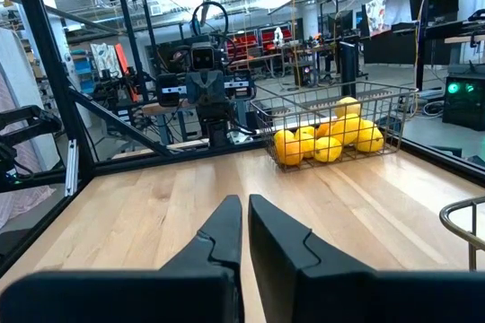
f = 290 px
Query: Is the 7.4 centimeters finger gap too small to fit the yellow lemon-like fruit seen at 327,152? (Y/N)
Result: N
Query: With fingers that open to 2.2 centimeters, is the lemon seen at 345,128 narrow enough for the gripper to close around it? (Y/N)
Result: N
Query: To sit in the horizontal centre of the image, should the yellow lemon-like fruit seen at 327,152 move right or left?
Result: Left
